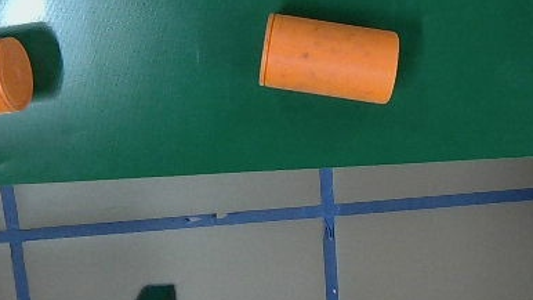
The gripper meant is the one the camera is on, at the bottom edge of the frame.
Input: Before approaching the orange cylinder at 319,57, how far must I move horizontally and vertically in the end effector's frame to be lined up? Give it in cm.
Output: Left by 1.3 centimetres; up by 3.6 centimetres
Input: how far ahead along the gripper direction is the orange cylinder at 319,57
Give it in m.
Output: 0.232 metres
